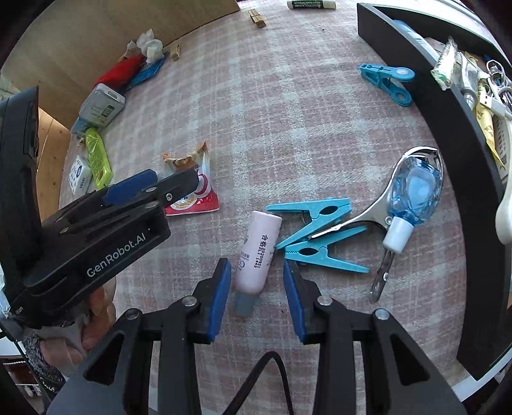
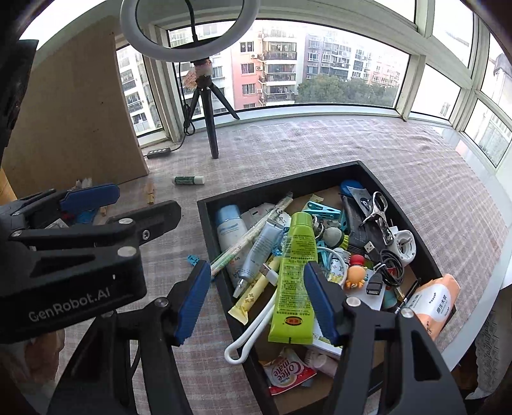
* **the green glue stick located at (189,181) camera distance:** 37 centimetres
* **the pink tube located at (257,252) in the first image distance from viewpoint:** 12 centimetres
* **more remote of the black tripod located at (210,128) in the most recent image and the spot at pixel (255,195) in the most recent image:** The black tripod located at (210,128) in the most recent image
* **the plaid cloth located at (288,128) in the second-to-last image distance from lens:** 14 centimetres
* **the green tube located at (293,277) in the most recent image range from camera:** 20 centimetres
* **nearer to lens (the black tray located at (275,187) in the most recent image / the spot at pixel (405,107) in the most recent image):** The black tray located at (275,187) in the most recent image
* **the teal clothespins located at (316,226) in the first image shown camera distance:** 11 centimetres
